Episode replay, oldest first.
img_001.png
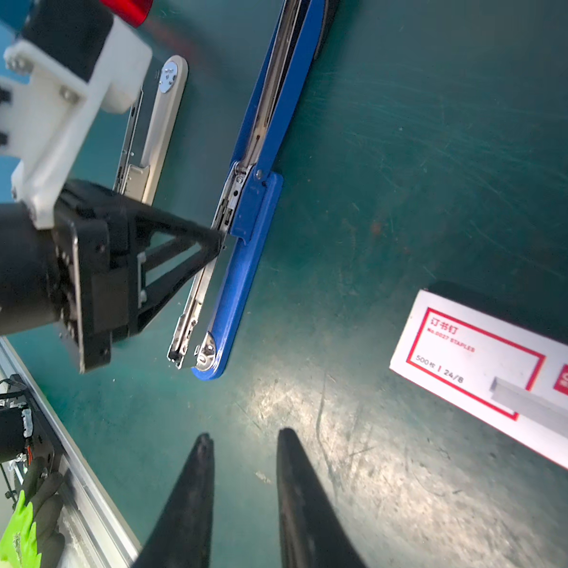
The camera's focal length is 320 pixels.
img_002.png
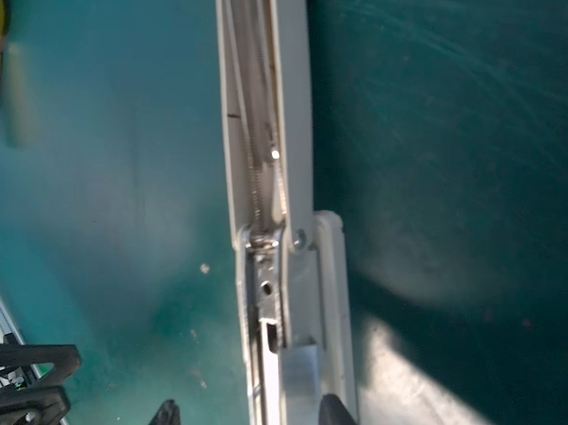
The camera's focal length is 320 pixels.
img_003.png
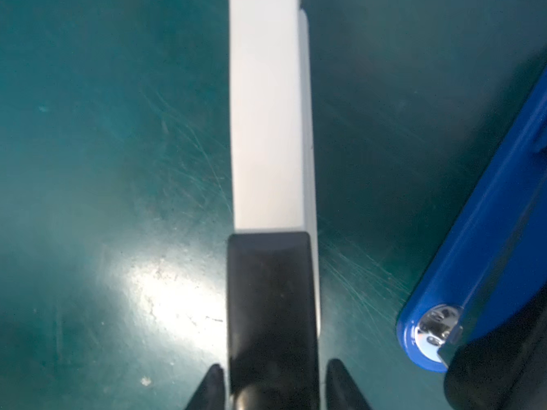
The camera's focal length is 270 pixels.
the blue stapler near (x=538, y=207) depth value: 0.10 meters
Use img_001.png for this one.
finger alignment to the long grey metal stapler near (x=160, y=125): 0.07 meters to the left and 0.06 meters up
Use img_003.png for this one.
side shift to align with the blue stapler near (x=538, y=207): 0.10 meters to the right
